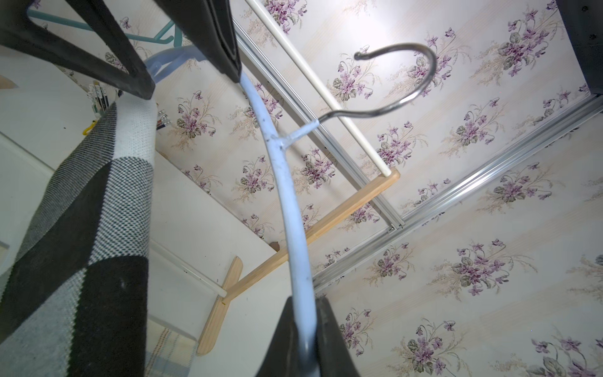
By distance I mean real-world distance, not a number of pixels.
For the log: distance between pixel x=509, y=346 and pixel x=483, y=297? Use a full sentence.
Measured in 3D, the distance from pixel x=509, y=346 to pixel x=483, y=297 is 9.1 cm.
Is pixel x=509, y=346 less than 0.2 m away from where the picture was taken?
No.
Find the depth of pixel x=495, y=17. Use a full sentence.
The z-distance from the camera to pixel x=495, y=17 is 49.5 cm.
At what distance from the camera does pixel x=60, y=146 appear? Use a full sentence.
Pixel x=60, y=146 has a depth from the camera of 42.3 cm.
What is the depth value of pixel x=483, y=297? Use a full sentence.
The camera sees pixel x=483, y=297 at a depth of 46.6 cm.
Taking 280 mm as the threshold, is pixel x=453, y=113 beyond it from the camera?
Yes.
